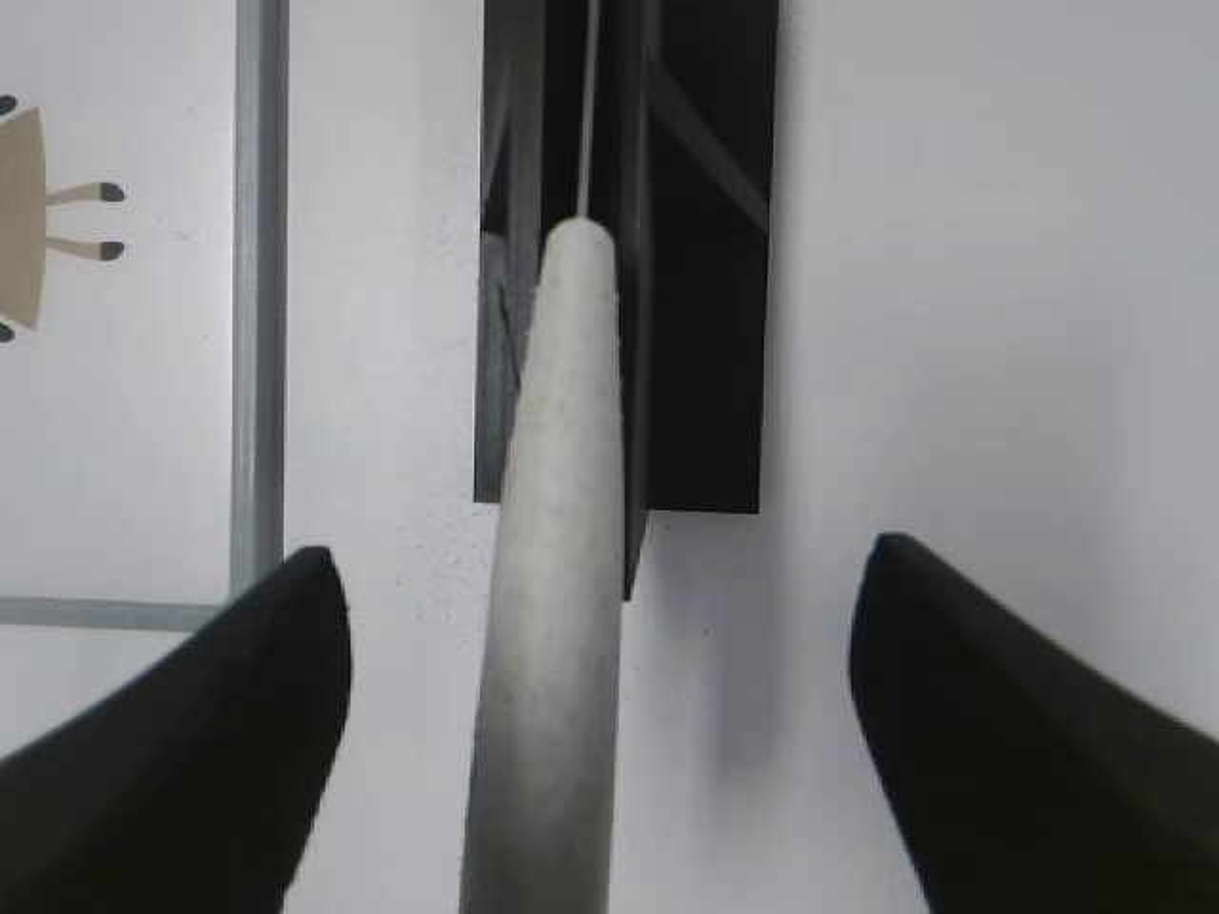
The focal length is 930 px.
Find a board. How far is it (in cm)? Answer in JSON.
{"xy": [259, 381], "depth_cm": 25.9}
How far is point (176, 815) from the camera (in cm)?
7.6
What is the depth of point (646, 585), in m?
0.26
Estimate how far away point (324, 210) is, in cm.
26.0
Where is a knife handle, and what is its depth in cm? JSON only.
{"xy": [557, 570], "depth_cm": 11.9}
